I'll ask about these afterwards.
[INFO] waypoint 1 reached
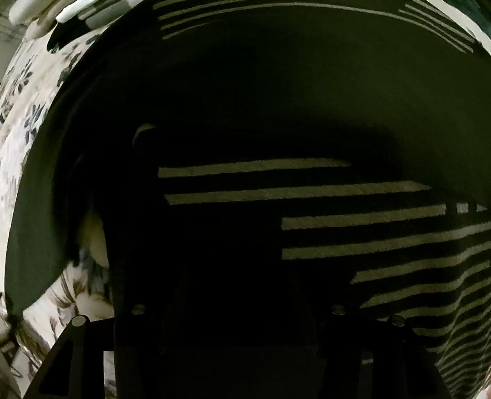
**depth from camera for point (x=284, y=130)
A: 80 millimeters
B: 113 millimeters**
B: 113 millimeters

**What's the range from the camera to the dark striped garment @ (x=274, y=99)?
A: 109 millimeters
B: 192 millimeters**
A: 109 millimeters

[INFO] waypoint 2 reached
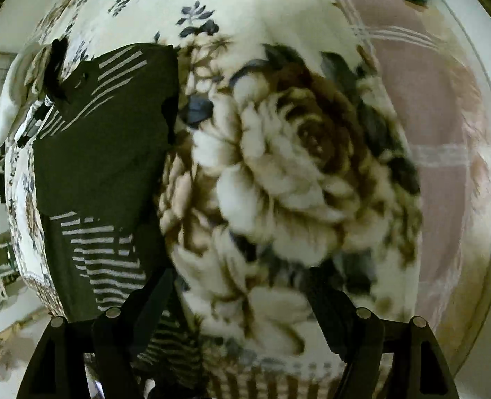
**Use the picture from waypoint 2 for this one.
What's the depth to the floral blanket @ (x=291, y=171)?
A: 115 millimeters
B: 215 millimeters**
B: 215 millimeters

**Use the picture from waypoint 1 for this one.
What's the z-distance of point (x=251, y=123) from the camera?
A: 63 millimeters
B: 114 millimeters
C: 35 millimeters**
B: 114 millimeters

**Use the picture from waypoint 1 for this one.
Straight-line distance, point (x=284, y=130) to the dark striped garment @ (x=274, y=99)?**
19 millimeters

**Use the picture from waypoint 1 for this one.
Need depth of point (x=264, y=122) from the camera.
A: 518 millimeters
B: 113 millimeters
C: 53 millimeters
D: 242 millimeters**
B: 113 millimeters

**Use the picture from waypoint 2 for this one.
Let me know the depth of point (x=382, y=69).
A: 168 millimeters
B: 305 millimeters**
A: 168 millimeters

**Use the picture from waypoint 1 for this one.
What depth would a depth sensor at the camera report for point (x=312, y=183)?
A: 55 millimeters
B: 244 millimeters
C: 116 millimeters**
C: 116 millimeters

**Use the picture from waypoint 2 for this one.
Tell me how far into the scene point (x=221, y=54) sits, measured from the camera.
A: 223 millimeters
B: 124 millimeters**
A: 223 millimeters

